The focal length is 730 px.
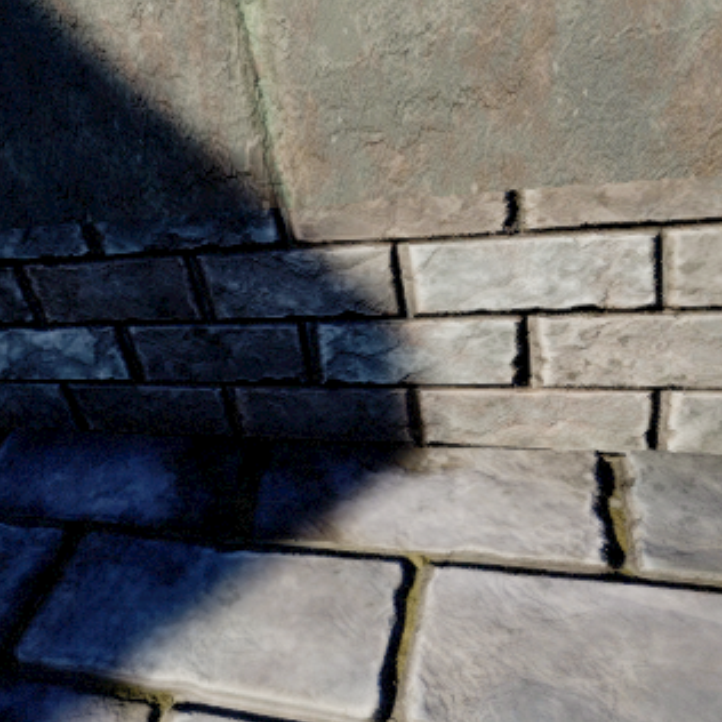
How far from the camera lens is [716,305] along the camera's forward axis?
1192 millimetres

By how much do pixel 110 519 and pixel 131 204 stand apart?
62 cm

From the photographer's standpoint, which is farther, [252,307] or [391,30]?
[252,307]

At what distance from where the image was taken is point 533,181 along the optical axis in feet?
3.59

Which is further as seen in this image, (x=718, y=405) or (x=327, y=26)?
(x=718, y=405)

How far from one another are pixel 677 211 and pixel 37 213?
1047 millimetres

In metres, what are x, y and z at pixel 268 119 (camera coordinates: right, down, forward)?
(-0.15, -0.38, 1.09)

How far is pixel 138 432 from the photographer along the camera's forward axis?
1.58 metres

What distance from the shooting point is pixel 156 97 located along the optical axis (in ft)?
3.55

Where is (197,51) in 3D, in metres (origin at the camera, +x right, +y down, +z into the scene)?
(-0.25, -0.47, 1.03)

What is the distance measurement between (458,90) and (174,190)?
1.60 feet

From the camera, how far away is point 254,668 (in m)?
1.12

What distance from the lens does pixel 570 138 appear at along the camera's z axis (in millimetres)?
1049

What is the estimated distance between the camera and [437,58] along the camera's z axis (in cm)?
100

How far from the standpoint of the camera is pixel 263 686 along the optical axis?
1101mm

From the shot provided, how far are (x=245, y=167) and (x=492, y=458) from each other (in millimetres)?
694

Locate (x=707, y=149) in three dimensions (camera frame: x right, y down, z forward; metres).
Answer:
(0.45, -0.29, 1.04)

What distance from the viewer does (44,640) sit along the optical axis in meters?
1.19

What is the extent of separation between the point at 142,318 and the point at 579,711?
36.4 inches

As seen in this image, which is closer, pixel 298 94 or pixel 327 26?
pixel 327 26

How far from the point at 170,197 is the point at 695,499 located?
976 millimetres

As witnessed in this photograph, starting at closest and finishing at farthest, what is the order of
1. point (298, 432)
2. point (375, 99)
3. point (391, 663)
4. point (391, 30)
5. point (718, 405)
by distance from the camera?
1. point (391, 30)
2. point (375, 99)
3. point (391, 663)
4. point (718, 405)
5. point (298, 432)

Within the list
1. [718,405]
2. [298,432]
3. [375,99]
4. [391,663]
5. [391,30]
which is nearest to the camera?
[391,30]
